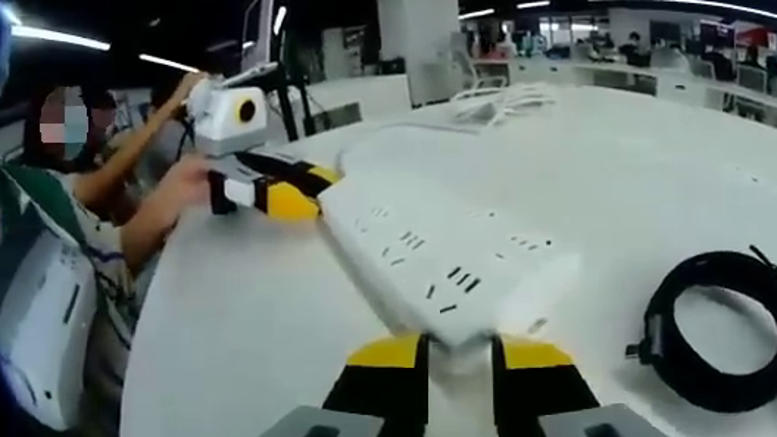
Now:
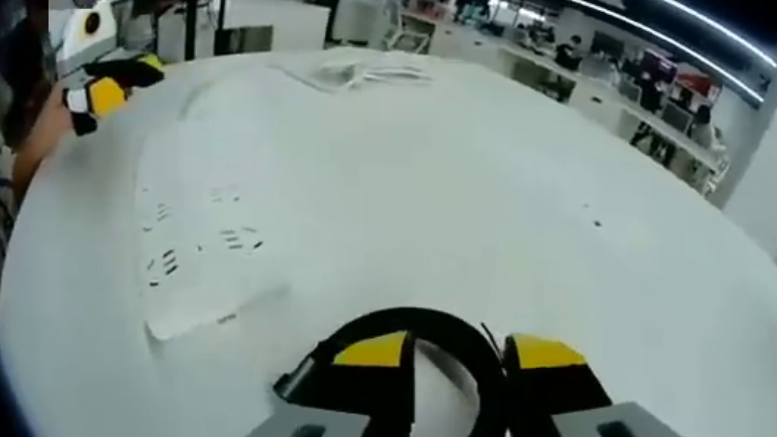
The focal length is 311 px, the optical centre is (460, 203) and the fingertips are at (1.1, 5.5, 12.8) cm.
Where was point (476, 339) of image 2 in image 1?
[758, 268]
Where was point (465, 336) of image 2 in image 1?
[750, 269]
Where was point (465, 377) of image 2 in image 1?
[753, 309]
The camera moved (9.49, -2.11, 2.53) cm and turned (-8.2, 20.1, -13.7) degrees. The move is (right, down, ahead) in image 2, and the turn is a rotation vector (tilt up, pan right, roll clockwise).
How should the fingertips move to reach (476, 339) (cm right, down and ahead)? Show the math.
Match in image 1: (758, 268)
Lens distortion: too large to triangulate
Estimated depth ≈ 14.4 cm
Right of the camera ≈ 0.8 cm
Down from the camera ≈ 6.8 cm
Offset = (right, down, depth) - fingertips = (0.8, 6.8, 14.4) - (1.1, 5.5, 12.8) = (-0.3, 1.3, 1.6) cm
Is that point where the fingertips would close? no
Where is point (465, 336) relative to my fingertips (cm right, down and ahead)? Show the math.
Match in image 1: (750, 269)
Lens distortion: too large to triangulate
Estimated depth ≈ 14.5 cm
Right of the camera ≈ 0.2 cm
Down from the camera ≈ 6.6 cm
Offset = (right, down, depth) - fingertips = (0.2, 6.6, 14.5) - (1.1, 5.5, 12.8) = (-0.9, 1.1, 1.7) cm
Is that point where the fingertips would close? no
